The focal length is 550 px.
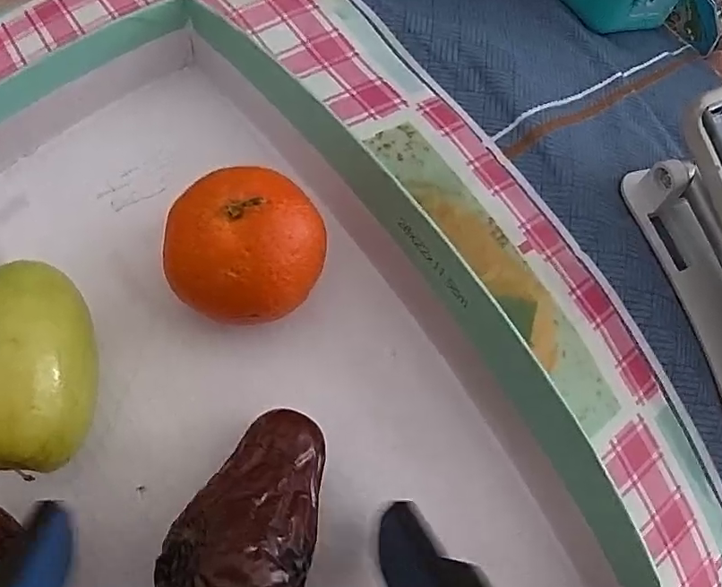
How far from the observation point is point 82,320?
11.0 cm

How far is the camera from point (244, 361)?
13.8 cm

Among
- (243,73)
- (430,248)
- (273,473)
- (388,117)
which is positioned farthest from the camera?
(388,117)

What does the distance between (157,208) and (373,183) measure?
64 millimetres

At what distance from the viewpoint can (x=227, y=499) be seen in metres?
0.101

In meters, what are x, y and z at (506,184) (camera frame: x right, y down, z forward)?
(0.050, -0.037, 0.179)

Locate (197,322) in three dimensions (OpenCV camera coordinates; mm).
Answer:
(-43, 7, 140)

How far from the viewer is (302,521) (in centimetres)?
10.3

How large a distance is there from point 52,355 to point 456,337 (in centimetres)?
9.6

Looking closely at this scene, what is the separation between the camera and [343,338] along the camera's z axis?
0.476 ft

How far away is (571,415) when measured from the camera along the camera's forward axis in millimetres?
117

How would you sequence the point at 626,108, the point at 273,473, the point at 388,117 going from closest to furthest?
the point at 273,473 → the point at 388,117 → the point at 626,108

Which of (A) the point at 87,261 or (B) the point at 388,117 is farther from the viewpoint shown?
(B) the point at 388,117

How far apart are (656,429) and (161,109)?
18.8 centimetres

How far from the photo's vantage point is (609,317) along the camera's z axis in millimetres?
166

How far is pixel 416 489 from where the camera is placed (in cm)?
13.2

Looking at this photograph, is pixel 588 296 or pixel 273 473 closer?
pixel 273 473

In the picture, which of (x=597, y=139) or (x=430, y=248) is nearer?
(x=430, y=248)

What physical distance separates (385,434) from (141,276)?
7.8 centimetres

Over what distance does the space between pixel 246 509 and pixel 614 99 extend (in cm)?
21.3

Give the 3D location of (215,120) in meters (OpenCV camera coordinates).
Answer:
(-0.044, -0.057, 0.167)

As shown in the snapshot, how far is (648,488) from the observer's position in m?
0.146

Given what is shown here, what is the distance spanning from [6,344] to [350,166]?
94mm
